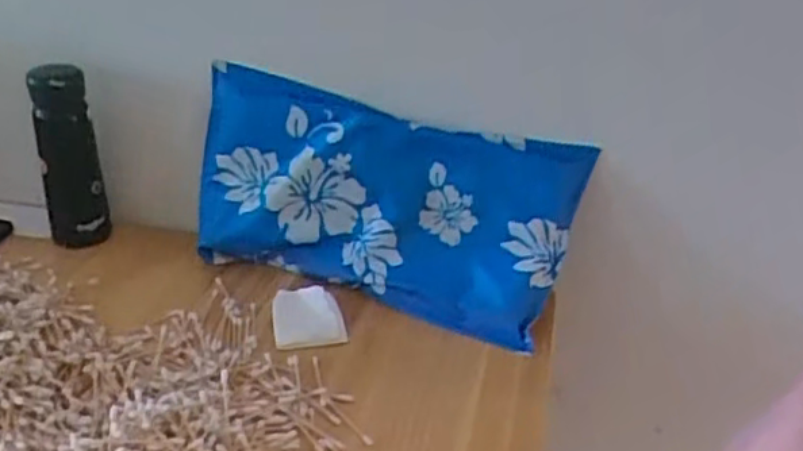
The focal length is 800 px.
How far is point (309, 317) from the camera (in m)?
0.729
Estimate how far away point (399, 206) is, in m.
0.717
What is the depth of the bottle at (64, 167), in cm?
79.0
